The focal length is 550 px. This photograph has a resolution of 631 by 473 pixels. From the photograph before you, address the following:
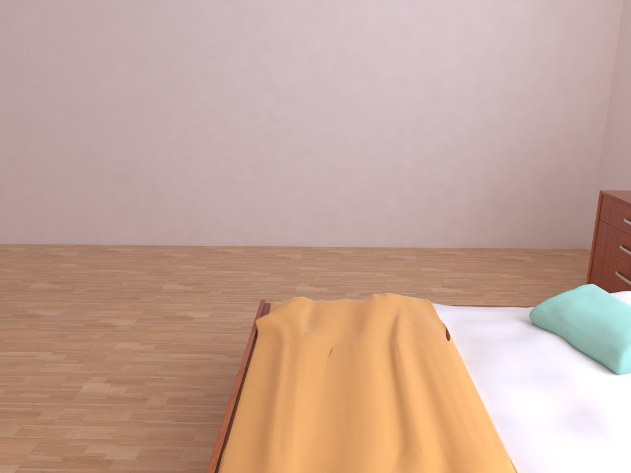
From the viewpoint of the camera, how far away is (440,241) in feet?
13.4

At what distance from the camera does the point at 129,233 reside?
414 centimetres

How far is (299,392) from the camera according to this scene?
161 cm

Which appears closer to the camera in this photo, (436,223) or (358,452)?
(358,452)

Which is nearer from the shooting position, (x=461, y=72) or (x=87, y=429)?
(x=87, y=429)

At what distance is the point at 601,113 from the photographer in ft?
12.5

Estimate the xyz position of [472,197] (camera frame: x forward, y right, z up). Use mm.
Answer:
(3993, 1146, 286)

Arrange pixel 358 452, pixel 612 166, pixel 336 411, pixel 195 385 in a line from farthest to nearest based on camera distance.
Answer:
1. pixel 612 166
2. pixel 195 385
3. pixel 336 411
4. pixel 358 452

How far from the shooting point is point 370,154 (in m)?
3.93

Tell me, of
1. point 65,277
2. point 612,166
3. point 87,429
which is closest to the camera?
point 87,429

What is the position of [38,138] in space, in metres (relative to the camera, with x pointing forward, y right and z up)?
(3.96, -2.01, 0.71)

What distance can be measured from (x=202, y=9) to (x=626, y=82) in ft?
9.33

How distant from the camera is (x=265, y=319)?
2102 mm

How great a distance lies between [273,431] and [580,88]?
134 inches

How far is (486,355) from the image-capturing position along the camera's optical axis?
6.15ft

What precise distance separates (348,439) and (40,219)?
3.54 meters

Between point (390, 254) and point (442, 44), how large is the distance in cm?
149

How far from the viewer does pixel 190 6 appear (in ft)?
12.1

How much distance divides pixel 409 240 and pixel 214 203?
4.85 ft

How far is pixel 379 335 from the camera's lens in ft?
6.43

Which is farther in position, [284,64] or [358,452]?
[284,64]

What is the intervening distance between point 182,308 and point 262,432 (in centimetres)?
169

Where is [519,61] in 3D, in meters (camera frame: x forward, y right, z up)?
(3.73, 1.39, 1.19)
